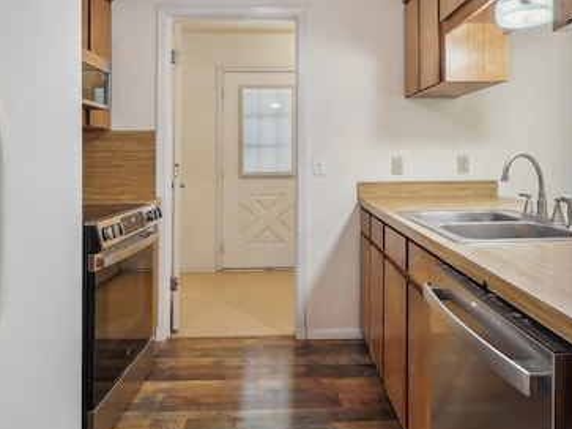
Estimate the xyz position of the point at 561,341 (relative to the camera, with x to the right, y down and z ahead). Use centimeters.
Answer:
(46, 21, 83)

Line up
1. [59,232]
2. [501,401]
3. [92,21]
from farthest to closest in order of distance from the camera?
[92,21] → [59,232] → [501,401]

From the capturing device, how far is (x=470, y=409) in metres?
1.16

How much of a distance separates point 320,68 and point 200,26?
82.5 inches

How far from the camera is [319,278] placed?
3.19m

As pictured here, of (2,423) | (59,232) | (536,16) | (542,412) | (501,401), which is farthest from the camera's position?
(536,16)

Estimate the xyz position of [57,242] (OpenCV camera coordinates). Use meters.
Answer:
(-0.61, 0.07, 1.39)

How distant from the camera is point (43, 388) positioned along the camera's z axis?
52.9 inches

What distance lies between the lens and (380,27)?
3051 millimetres

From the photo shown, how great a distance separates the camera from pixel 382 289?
2448 mm

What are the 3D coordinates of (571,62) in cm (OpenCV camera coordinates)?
(177, -95, 298)

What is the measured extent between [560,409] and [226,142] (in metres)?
4.54

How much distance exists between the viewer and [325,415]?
7.39 ft

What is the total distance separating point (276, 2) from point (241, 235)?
2.62 m

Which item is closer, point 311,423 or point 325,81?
point 311,423

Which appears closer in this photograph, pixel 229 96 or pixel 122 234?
pixel 122 234

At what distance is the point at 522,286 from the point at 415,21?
7.41ft

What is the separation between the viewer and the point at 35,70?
48.9 inches

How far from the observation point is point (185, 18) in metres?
3.10

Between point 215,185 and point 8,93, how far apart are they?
3.98 meters

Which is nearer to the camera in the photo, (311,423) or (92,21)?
(311,423)

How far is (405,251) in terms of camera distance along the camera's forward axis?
1.93 meters

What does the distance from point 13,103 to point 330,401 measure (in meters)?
1.84
